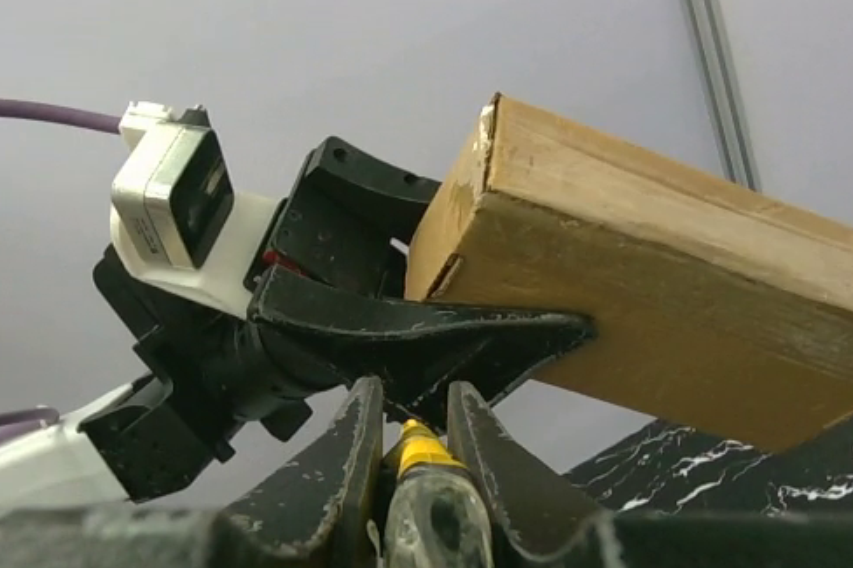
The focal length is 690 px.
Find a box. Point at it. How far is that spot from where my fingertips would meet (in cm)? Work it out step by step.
Where the fingertips would meet: pixel (416, 397), depth: about 14.9 cm
Box: pixel (757, 318), depth: about 23.6 cm
Forward = object depth - fingertip depth = 23.6 - 14.9 = 8.7 cm
Right of the fingertips: about 11.7 cm
Down from the fingertips: about -1.6 cm
Total distance = sqrt(forward^2 + right^2 + down^2) = sqrt(8.7^2 + 11.7^2 + (-1.6)^2) = 14.7 cm
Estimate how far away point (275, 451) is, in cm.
77.5
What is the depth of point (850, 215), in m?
0.816
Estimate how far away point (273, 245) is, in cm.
26.8
